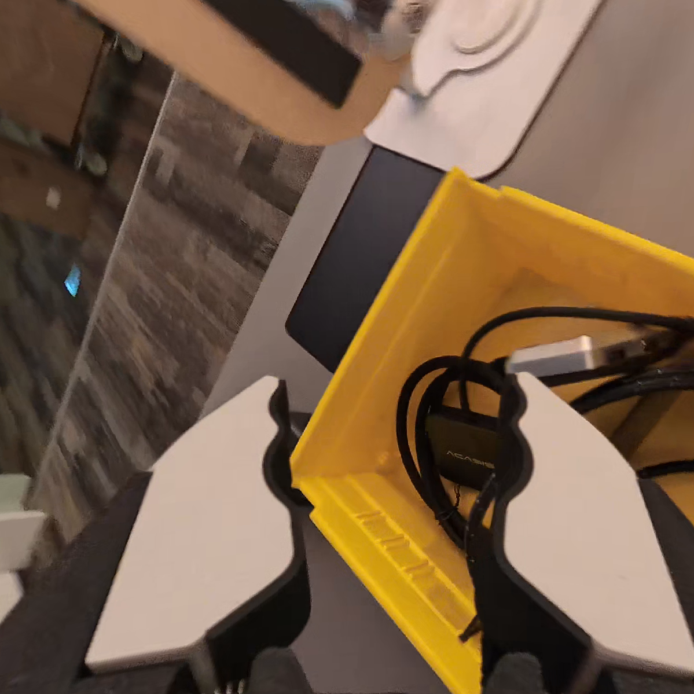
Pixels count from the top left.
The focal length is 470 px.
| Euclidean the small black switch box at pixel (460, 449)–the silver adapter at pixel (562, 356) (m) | 0.13 |
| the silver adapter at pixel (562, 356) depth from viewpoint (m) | 0.17 |
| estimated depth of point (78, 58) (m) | 2.54 |
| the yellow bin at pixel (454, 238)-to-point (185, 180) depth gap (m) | 1.99 |
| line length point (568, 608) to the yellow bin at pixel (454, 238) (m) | 0.24 |
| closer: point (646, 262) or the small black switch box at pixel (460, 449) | point (646, 262) |
